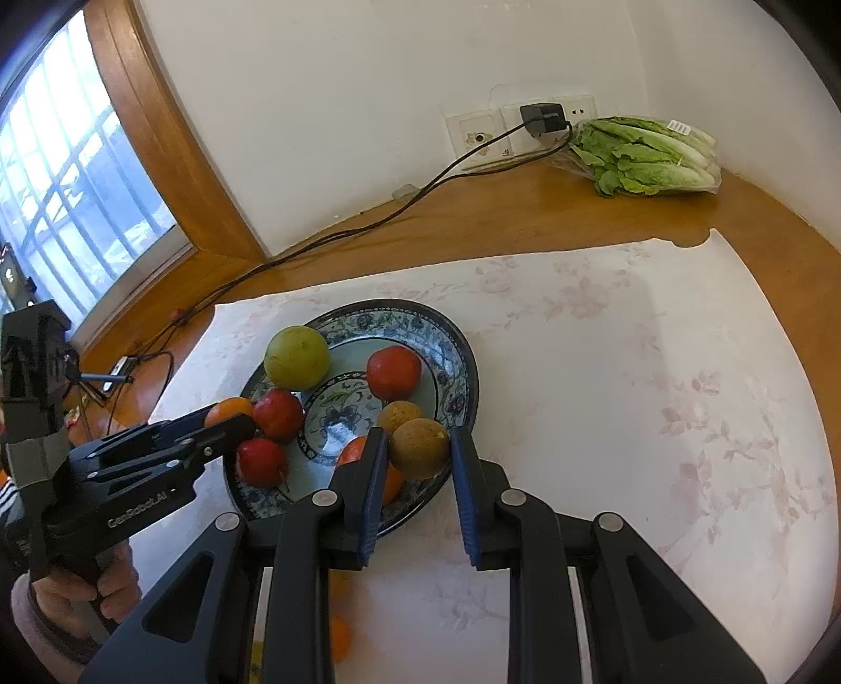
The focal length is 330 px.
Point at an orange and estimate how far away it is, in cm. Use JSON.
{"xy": [237, 404], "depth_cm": 18.1}
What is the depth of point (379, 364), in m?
0.177
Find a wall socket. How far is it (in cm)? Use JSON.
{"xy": [471, 129], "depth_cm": 39.6}
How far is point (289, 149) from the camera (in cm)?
36.7
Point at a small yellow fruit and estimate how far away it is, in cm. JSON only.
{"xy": [296, 362], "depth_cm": 19.5}
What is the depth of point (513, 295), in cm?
22.5
